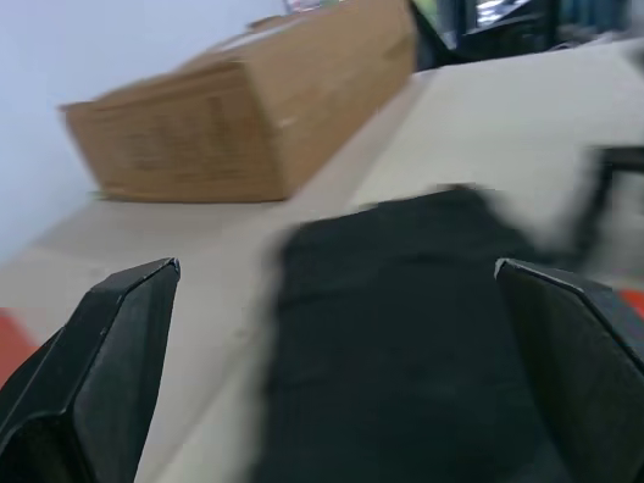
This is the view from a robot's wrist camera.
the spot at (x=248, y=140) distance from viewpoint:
0.447 m
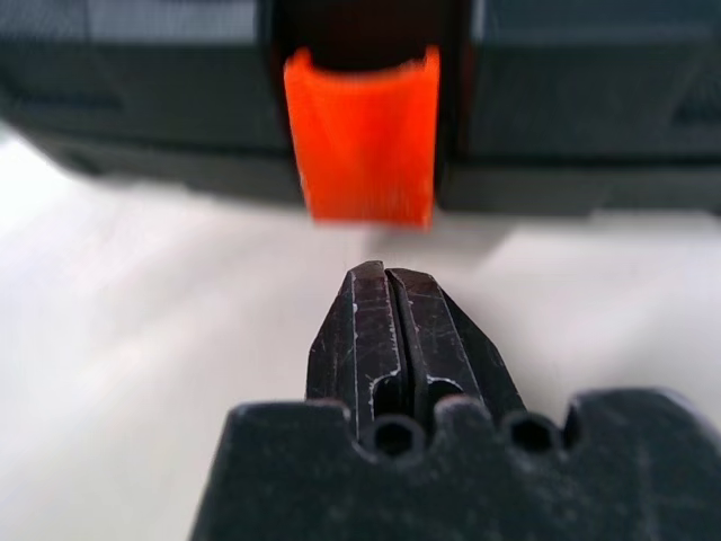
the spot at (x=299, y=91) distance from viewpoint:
0.073 m
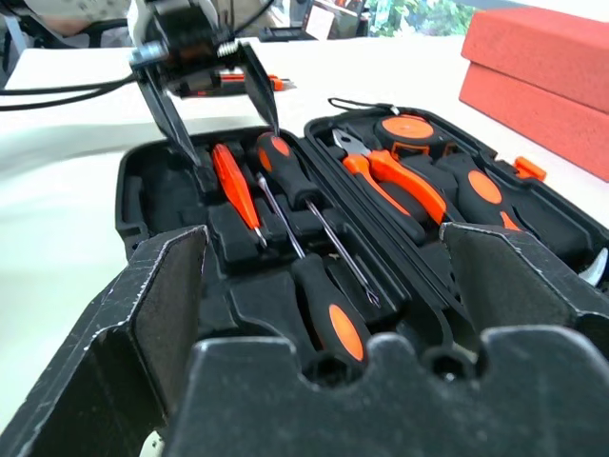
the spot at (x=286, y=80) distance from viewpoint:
0.544 m
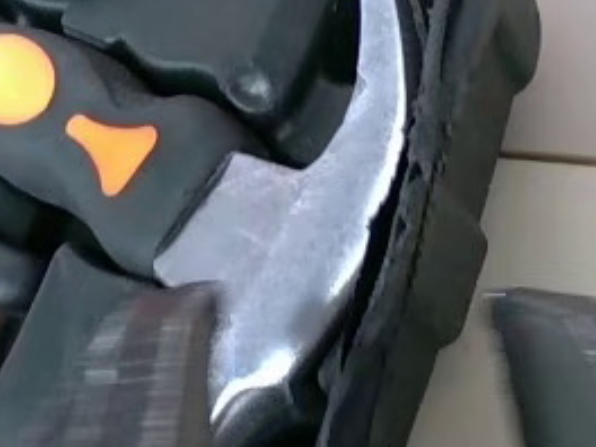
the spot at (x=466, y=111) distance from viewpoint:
0.133 m
